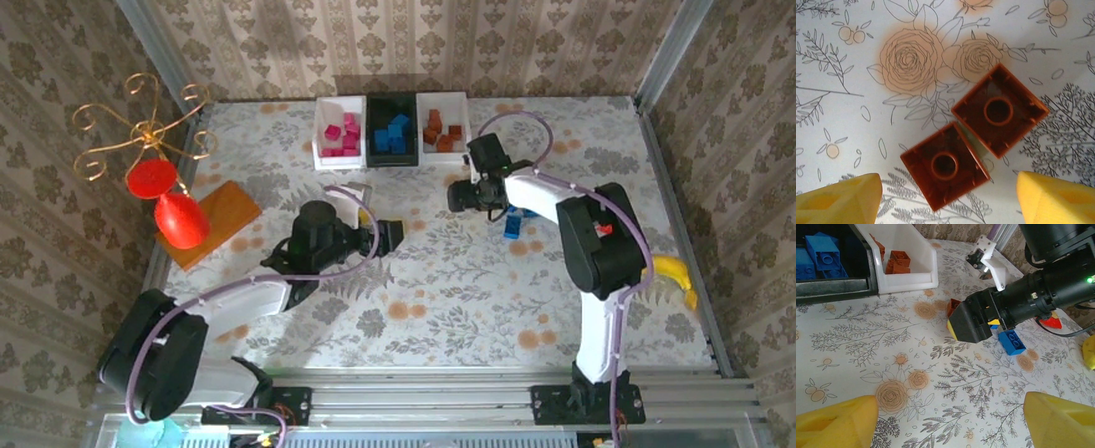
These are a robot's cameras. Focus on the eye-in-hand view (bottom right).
Give the depth of the blue lego at <1012, 341> relative to the camera.

Estimated at 14.0 in.

How much lateral travel brings the tool tip in line with the blue lego at <1012, 341>?

It's 4.9 in to the right.

